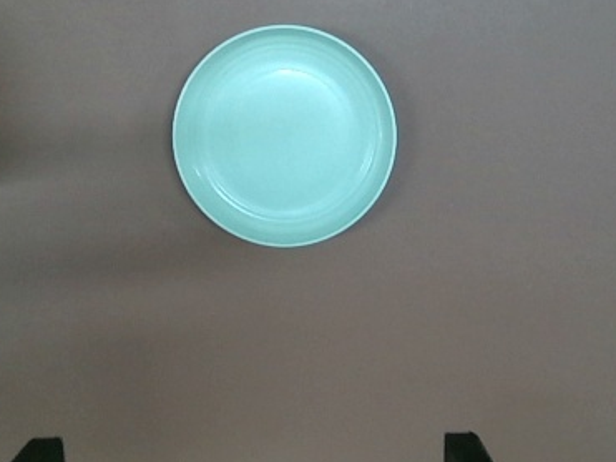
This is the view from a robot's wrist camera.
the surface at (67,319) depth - 634 mm
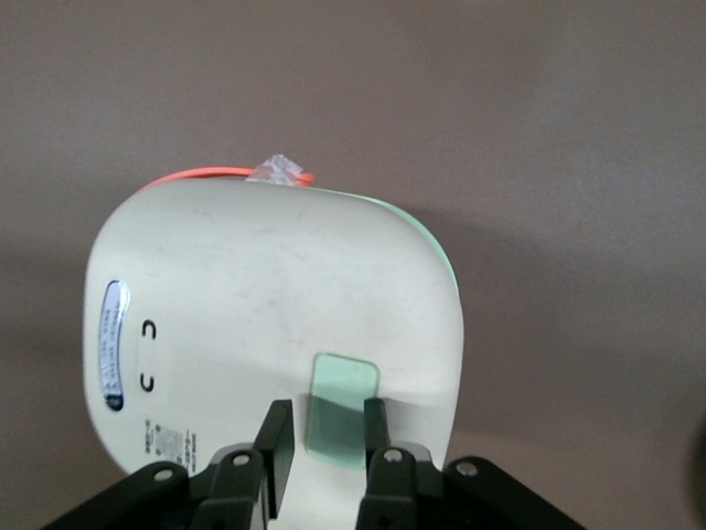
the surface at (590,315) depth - 347 mm
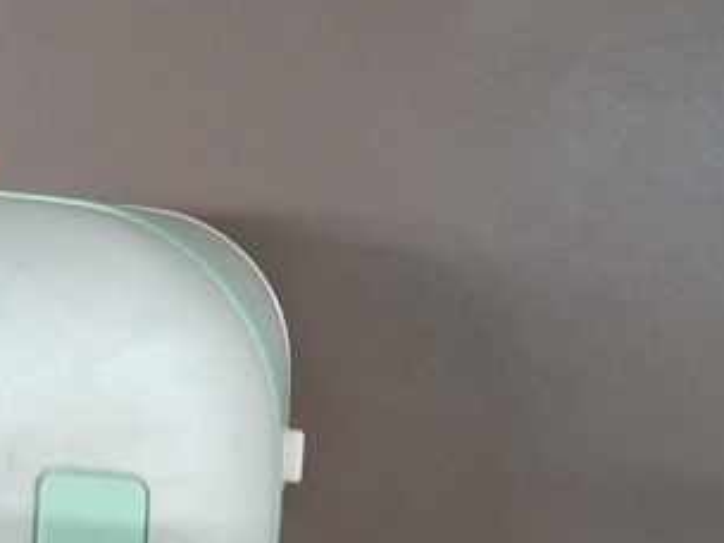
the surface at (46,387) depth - 205 mm
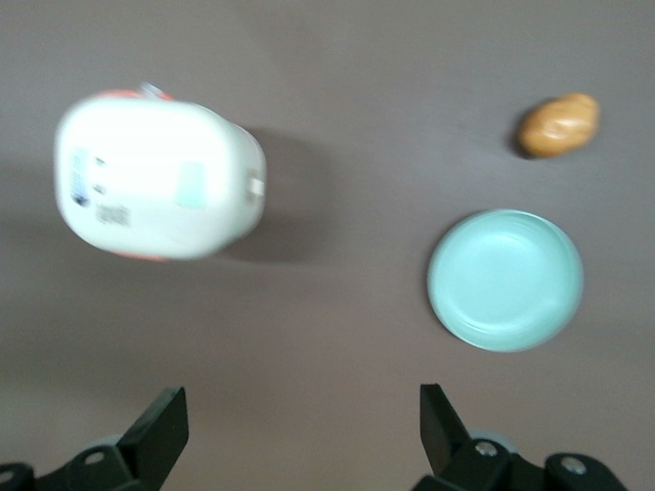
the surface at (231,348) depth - 605 mm
